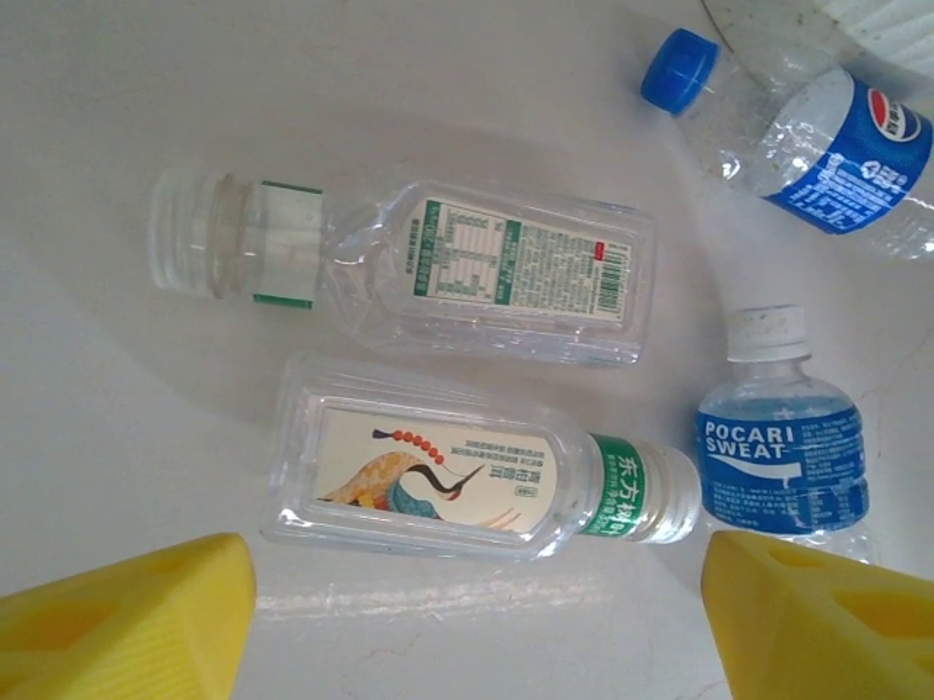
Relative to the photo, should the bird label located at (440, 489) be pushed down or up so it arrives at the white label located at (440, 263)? up
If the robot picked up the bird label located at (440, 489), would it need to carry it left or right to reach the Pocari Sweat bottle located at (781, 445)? right
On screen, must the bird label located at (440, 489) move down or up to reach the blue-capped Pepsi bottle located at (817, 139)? up
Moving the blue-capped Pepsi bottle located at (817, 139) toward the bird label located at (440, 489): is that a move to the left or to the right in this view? left
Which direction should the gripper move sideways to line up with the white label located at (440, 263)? left
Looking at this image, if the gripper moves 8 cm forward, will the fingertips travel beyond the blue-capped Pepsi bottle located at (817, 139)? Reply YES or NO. NO.
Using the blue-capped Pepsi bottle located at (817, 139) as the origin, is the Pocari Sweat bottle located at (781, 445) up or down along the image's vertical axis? down
